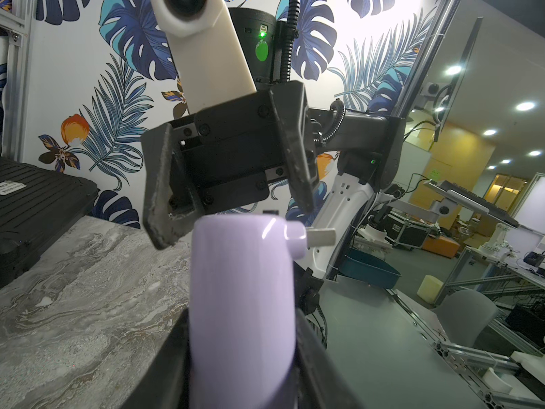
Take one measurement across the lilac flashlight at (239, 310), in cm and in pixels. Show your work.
True span ≈ 3.4 cm
Opposite edges: (189, 309), (295, 313)
Apparent span = √((295 − 189)² + (313 − 309)²) = 106 px
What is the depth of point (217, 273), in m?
0.068
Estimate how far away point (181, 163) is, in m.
0.154
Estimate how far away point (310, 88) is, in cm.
63.6
